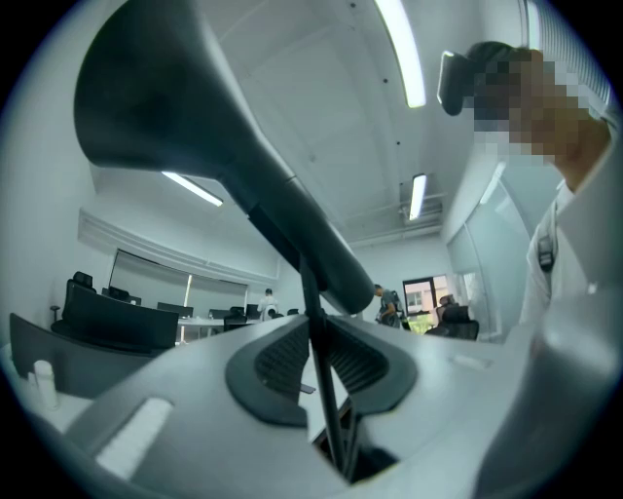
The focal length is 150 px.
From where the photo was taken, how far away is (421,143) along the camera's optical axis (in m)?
2.00

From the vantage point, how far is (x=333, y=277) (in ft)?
0.37

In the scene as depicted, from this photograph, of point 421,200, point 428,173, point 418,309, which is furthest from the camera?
point 418,309

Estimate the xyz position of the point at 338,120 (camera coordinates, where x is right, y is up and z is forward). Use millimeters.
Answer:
(372, 1915, 1779)

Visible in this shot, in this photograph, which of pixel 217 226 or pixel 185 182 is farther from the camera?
pixel 217 226

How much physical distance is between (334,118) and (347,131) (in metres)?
0.30

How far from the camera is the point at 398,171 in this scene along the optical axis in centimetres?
254.2

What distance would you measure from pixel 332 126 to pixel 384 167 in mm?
1312

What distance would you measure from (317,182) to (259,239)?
9.973 feet

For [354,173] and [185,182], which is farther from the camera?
[354,173]

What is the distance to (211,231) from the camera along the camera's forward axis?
11.760ft

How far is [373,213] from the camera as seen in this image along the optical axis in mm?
3799

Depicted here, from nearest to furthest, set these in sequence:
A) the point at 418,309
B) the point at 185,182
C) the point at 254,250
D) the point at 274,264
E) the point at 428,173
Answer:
the point at 185,182, the point at 428,173, the point at 418,309, the point at 254,250, the point at 274,264

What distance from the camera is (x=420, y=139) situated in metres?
1.94

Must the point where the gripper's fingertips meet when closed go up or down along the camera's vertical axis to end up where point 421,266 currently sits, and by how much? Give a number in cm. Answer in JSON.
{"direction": "down", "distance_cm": 43.9}

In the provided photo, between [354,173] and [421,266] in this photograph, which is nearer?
[354,173]

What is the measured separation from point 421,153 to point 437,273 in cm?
287.5

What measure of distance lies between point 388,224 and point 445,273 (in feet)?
6.68

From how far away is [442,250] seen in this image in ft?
10.37

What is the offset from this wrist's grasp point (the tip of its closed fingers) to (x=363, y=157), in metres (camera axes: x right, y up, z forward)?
(0.907, 1.706, 2.248)

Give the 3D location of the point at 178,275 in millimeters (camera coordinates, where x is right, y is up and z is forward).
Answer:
(-3346, -685, 2855)

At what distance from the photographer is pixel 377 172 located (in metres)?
2.63

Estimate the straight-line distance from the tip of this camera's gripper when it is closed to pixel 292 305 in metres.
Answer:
4.89

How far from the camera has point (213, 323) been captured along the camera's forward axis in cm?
267.1

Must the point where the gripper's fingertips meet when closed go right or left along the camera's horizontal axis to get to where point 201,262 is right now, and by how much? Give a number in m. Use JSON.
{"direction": "left", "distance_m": 2.622}

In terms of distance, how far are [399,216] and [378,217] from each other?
26.26 inches

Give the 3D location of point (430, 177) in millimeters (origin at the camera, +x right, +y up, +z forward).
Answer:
(2661, 1589, 2621)
